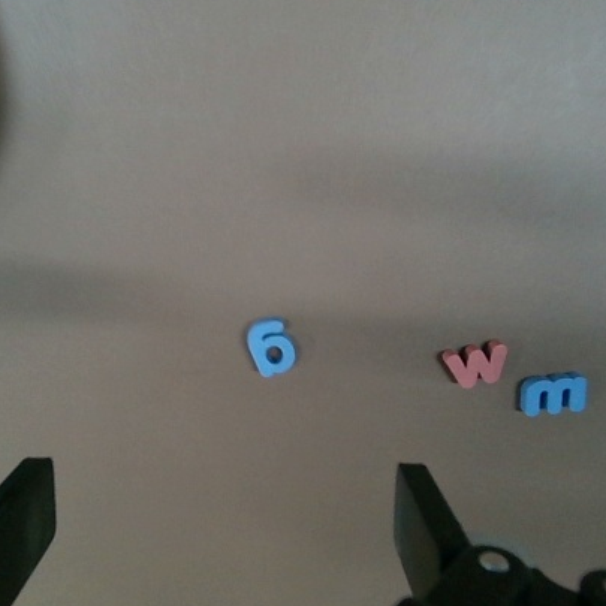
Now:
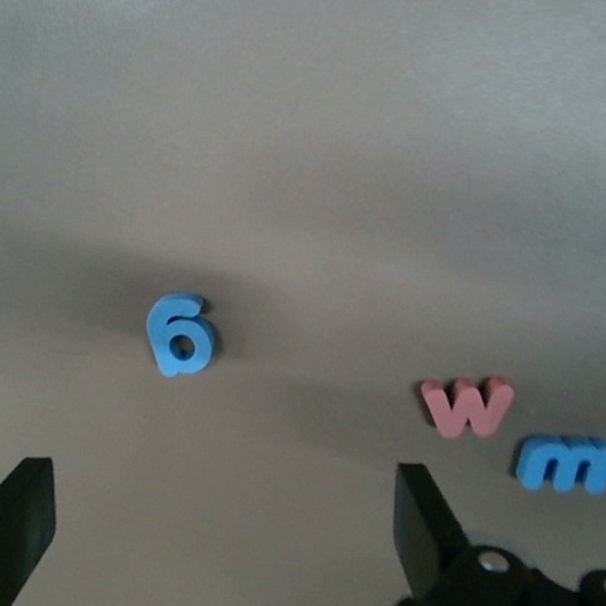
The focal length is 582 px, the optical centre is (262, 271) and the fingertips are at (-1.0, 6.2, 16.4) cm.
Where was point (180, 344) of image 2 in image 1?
[273, 353]
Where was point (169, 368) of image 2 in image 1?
[266, 371]
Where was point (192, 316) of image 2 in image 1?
[279, 332]
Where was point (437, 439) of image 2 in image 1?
[459, 390]
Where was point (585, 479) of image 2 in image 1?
[569, 402]
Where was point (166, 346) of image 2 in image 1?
[263, 355]
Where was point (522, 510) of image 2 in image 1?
[527, 433]
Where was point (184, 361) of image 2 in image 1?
[277, 364]
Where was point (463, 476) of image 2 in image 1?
[482, 415]
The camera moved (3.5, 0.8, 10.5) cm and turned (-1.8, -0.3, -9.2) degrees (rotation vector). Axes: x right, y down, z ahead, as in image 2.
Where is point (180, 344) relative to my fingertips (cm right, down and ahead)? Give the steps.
In image 1: (273, 353)
Lens distortion: small
With the camera's turn undone = (273, 353) rotated by (1.8, 0.3, 9.2) degrees = (264, 335)
Disparity in x = 264 - 180 = 84 px
Pixels from centre = 264 - 262 = 2 px
Depth = (focal length * move right - pixels from centre * move ahead) / disparity = (582 * 3.5 - 2 * 10.5) / 84 = (2037 - 21) / 84 = 2016 / 84 = 24.0 cm
Right of the camera = (x - centre x) * depth / focal length = (180 - 262) * 24.0 / 582 = -3.4 cm
Down from the camera = (y - centre y) * depth / focal length = (344 - 271) * 24.0 / 582 = 3.0 cm
From the fingertips = (right, down, depth) - fingertips = (-3.4, 3.0, 24.0) - (-1.0, 6.2, 16.4) = (-2.4, -3.2, 7.6) cm
If I closed now, would that point be between the fingertips? no
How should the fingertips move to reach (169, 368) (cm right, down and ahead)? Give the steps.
In image 1: (266, 371)
Lens distortion: small
With the camera's turn undone = (266, 371) rotated by (1.8, 0.3, 9.2) degrees = (255, 352)
Disparity in x = 255 - 169 = 86 px
Pixels from centre = 255 - 262 = -7 px
Depth = (focal length * move right - pixels from centre * move ahead) / disparity = (582 * 3.5 - (-7) * 10.5) / 86 = (2037 - (-73.5)) / 86 = 2110.5 / 86 = 24.5 cm
Right of the camera = (x - centre x) * depth / focal length = (169 - 262) * 24.5 / 582 = -3.9 cm
Down from the camera = (y - centre y) * depth / focal length = (368 - 271) * 24.5 / 582 = 4.1 cm
From the fingertips = (right, down, depth) - fingertips = (-3.9, 4.1, 24.5) - (-1.0, 6.2, 16.4) = (-2.9, -2.1, 8.1) cm
If I closed now, would that point be between the fingertips? no
